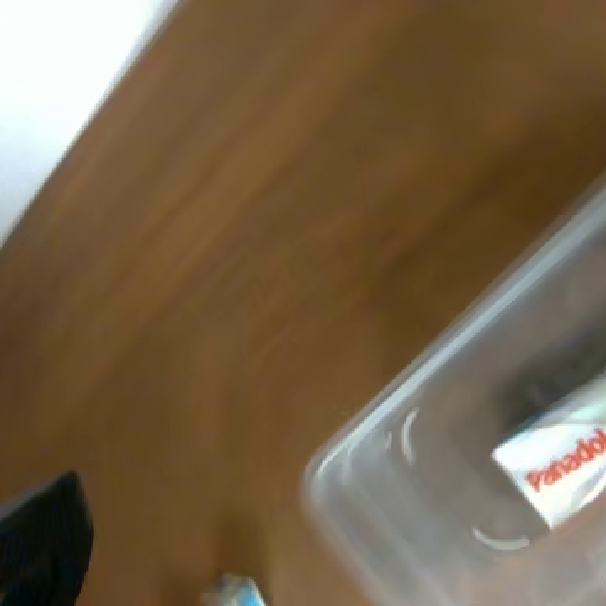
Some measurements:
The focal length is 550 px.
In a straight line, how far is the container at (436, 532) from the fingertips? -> Approx. 28 centimeters.
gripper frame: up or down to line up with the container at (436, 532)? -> Down.
